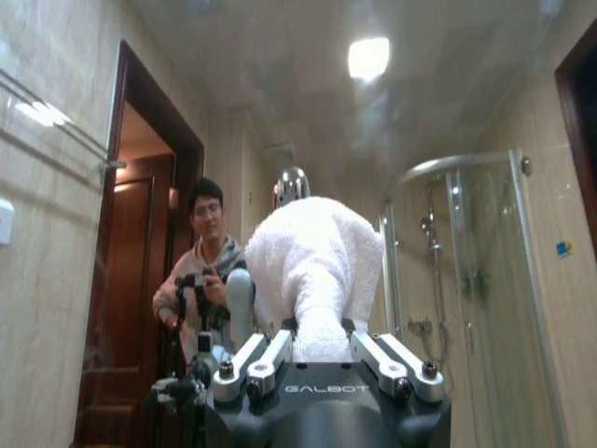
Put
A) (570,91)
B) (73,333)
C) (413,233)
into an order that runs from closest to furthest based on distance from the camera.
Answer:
(73,333) < (570,91) < (413,233)

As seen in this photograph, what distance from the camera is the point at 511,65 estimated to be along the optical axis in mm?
1699

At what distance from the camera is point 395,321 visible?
85.74 inches

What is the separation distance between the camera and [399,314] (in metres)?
2.19

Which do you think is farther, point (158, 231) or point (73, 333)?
point (158, 231)

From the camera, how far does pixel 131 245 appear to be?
1.57m

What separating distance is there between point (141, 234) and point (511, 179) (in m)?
2.00

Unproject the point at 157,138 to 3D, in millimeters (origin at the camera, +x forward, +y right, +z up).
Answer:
(1658, -810, 374)

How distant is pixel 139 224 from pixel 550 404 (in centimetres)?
207.5

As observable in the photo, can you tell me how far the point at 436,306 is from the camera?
2.14m

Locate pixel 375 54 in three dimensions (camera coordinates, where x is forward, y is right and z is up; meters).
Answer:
(1.594, 0.381, 0.691)

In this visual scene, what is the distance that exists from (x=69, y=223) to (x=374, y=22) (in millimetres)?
1400

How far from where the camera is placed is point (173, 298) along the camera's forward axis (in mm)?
1249

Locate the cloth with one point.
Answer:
(312, 266)

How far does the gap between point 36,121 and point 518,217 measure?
6.726 ft

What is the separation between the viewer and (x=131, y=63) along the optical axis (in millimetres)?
1251

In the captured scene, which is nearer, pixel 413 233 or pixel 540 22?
pixel 540 22

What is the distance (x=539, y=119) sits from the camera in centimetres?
153.6
